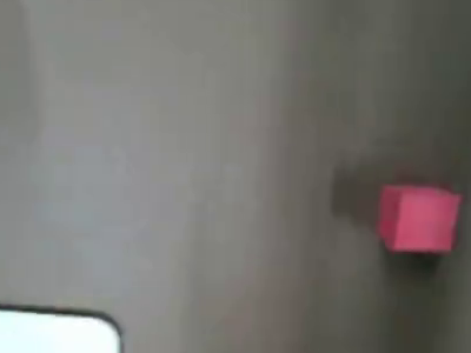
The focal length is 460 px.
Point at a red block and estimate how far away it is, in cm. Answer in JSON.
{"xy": [417, 214], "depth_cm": 47.1}
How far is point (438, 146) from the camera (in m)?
0.513
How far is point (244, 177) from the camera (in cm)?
52.3
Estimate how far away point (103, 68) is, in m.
0.489
